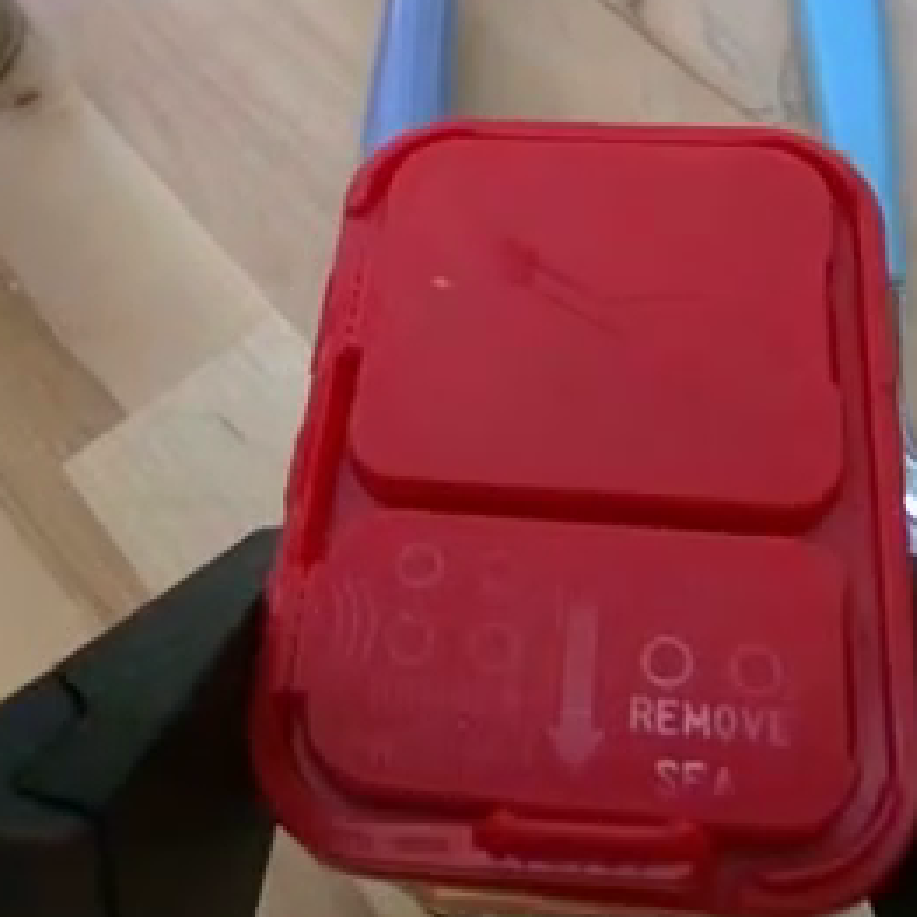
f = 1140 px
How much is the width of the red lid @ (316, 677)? ~4.6 cm.
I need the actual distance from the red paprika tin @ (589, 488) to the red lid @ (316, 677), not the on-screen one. ~2.4 cm.
